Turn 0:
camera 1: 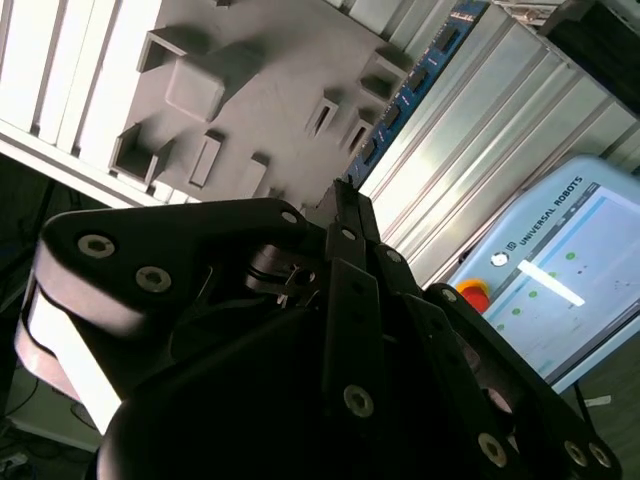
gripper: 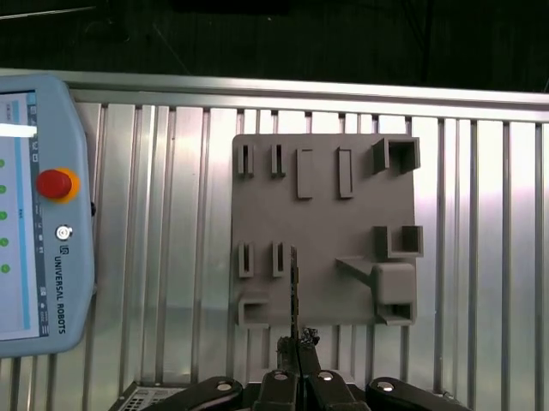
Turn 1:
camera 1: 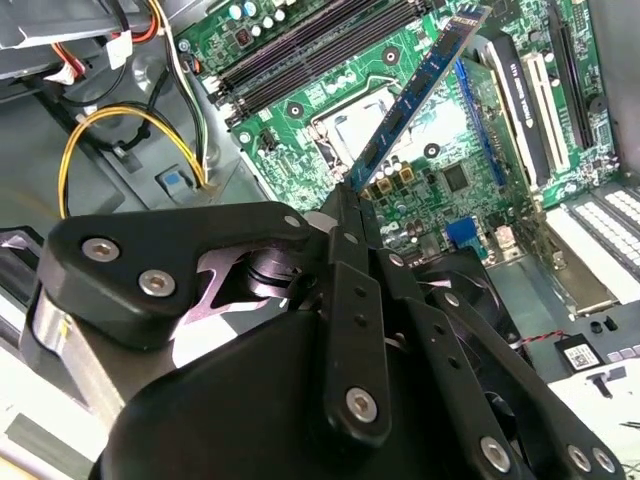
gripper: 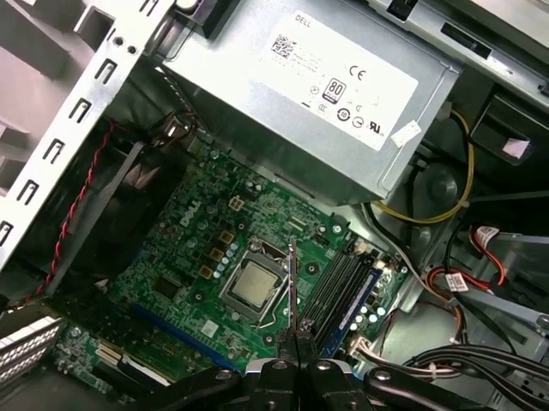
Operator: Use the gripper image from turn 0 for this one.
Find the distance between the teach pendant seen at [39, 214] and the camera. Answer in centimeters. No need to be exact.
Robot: 35 centimetres
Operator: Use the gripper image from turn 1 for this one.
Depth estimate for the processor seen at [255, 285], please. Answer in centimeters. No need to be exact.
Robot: 31 centimetres
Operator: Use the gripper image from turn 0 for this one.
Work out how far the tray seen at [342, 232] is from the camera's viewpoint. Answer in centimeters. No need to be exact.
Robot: 38 centimetres
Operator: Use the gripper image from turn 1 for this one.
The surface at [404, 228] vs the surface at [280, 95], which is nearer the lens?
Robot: the surface at [280, 95]
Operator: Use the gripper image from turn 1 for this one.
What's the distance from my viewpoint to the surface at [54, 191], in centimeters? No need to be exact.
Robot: 16 centimetres
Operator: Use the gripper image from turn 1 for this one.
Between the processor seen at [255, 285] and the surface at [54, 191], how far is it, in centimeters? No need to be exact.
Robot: 19 centimetres
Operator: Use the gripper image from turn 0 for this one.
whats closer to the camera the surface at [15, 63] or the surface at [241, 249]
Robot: the surface at [241, 249]
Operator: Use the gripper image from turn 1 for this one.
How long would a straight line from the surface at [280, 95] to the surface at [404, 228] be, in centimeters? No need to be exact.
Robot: 21 centimetres
